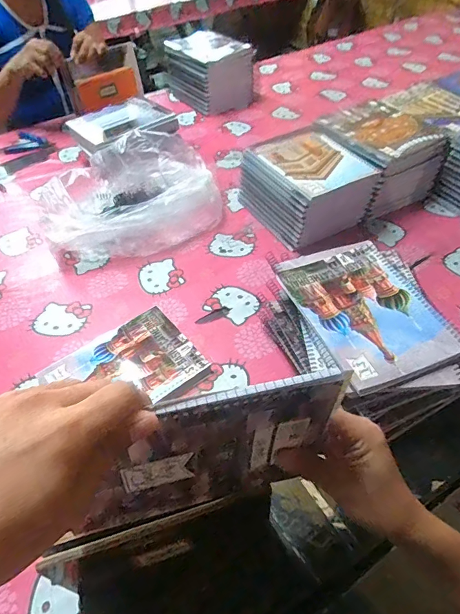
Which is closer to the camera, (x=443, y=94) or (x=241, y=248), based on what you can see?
(x=241, y=248)

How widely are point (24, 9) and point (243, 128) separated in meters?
0.699

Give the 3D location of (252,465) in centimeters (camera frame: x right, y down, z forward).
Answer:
(1.8, 12.4, 32.3)

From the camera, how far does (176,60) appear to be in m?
1.147

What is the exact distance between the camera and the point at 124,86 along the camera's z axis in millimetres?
1123

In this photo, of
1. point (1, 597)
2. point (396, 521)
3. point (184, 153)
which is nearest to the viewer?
point (396, 521)

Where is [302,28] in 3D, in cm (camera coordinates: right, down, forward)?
(41.7, -159.5, 236.6)

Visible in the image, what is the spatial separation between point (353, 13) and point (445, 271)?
6.894ft

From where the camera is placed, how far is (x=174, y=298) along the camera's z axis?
678 mm

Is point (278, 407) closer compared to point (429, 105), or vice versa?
point (278, 407)

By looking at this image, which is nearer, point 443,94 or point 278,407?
point 278,407

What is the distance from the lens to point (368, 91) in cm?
120.4

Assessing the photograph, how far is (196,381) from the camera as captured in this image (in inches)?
22.46

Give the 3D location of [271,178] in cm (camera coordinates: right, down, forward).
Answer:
(7.1, -22.4, 71.5)

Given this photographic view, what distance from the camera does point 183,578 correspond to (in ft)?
1.373

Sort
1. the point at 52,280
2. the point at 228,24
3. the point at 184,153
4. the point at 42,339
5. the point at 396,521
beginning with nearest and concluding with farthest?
the point at 396,521 < the point at 42,339 < the point at 52,280 < the point at 184,153 < the point at 228,24

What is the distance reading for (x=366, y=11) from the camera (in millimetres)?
2115

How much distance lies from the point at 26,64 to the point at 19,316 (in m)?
0.699

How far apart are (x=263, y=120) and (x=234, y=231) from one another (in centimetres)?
48.5

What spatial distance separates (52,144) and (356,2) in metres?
1.899

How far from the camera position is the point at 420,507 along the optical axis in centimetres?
33.2

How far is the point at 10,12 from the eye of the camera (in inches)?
44.47

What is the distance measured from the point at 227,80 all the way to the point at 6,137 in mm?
619
